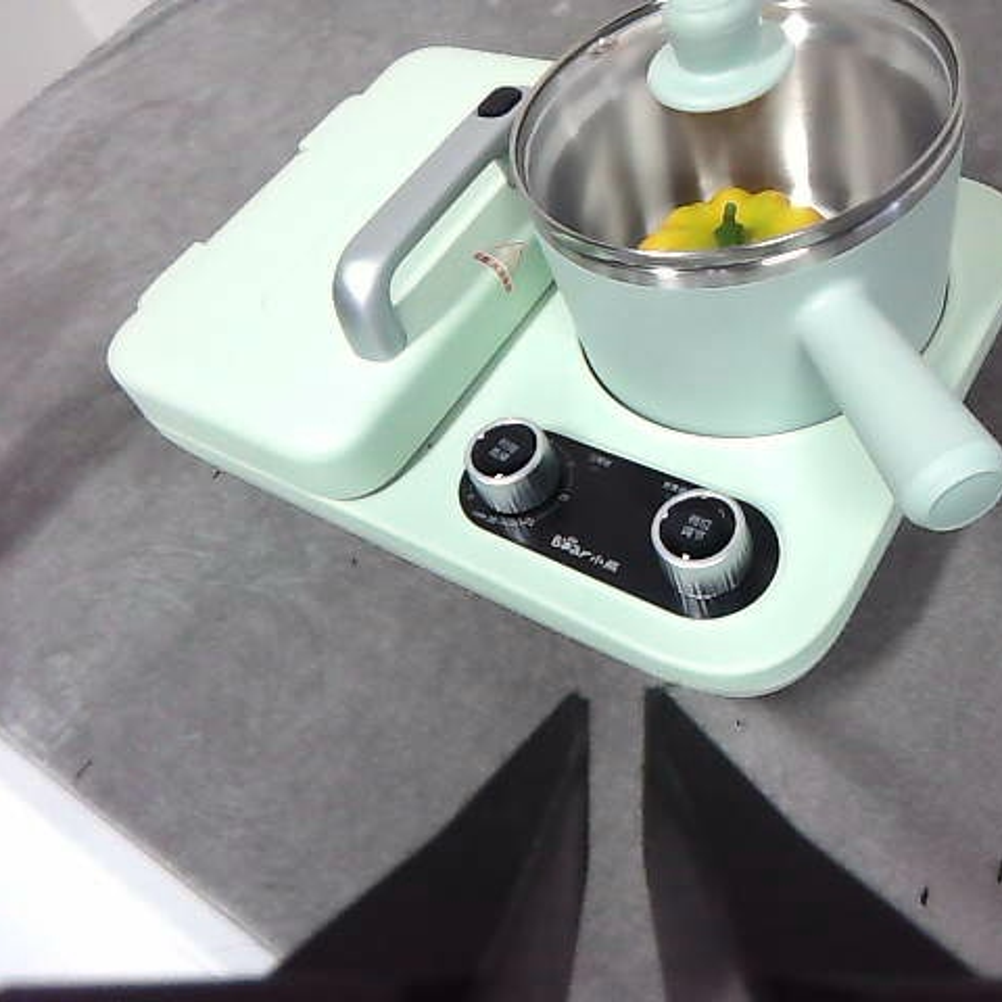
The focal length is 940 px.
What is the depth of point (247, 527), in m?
0.470
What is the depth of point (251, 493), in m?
0.481
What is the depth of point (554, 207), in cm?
33.9
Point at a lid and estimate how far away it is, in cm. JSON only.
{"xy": [856, 130], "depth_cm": 34.1}
